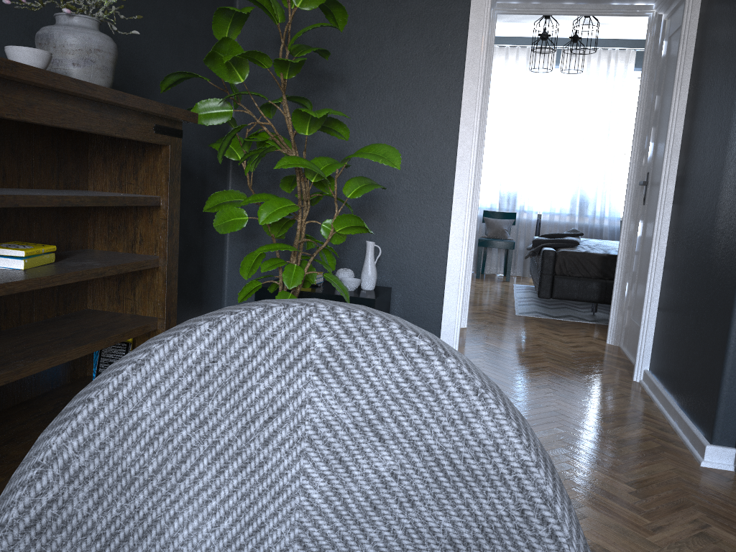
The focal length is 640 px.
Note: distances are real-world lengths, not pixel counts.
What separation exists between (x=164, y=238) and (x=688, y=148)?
250 cm

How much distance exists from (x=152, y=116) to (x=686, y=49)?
8.63 ft

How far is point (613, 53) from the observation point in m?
7.48

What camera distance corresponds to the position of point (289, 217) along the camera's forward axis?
150 inches

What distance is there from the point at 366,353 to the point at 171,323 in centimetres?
205

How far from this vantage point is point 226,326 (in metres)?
0.59

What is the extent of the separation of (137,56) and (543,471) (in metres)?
2.83

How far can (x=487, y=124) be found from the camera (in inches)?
309

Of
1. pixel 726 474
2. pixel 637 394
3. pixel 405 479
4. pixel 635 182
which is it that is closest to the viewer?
pixel 405 479

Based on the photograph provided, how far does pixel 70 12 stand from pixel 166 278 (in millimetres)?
950

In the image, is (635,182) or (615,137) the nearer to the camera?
(635,182)

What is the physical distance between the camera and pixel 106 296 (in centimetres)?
256

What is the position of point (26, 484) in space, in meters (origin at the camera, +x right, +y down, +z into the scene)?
(-0.26, 0.15, 0.49)

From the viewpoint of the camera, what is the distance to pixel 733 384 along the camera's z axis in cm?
234

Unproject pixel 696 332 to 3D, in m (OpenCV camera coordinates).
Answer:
(1.40, 0.20, 2.70)

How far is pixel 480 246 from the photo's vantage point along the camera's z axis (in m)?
7.46

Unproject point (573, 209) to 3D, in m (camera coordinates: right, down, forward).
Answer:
(2.49, -0.93, 7.74)

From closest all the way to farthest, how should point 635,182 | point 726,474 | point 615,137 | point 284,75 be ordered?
point 726,474, point 284,75, point 635,182, point 615,137

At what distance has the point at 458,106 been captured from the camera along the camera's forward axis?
3523 mm

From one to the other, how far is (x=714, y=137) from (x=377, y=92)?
5.71 ft

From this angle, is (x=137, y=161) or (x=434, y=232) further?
(x=434, y=232)

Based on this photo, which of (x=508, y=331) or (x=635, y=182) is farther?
(x=508, y=331)

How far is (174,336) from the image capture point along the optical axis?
57 cm
